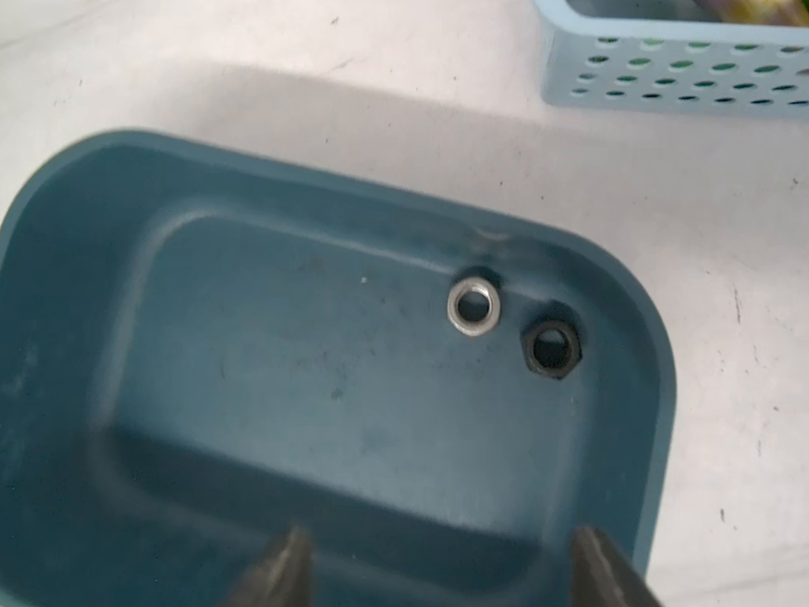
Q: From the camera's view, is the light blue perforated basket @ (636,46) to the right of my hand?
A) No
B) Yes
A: B
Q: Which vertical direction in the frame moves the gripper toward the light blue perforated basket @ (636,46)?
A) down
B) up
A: B
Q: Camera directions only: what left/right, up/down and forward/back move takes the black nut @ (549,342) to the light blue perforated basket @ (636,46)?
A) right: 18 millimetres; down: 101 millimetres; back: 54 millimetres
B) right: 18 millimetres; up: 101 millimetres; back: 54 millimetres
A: B
